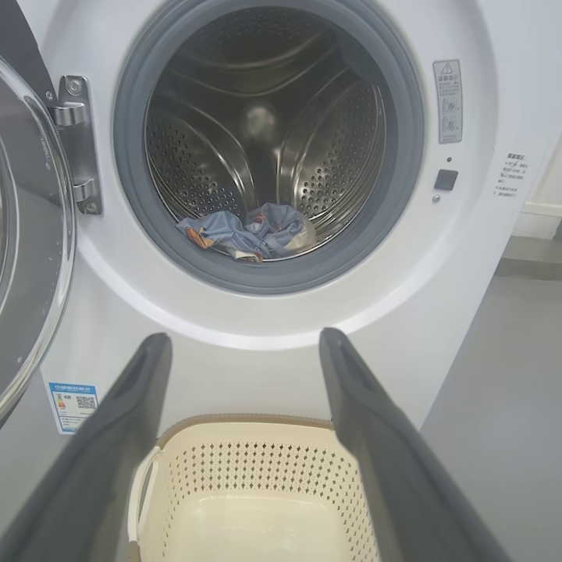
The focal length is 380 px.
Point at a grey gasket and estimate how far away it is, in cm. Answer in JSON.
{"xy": [132, 157], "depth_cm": 40.1}
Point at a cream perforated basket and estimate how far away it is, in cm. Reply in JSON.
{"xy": [256, 467], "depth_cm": 55.7}
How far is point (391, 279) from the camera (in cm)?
48.6
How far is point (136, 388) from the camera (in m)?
0.084
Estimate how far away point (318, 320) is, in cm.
51.4
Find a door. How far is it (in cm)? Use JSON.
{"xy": [26, 234], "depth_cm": 29.4}
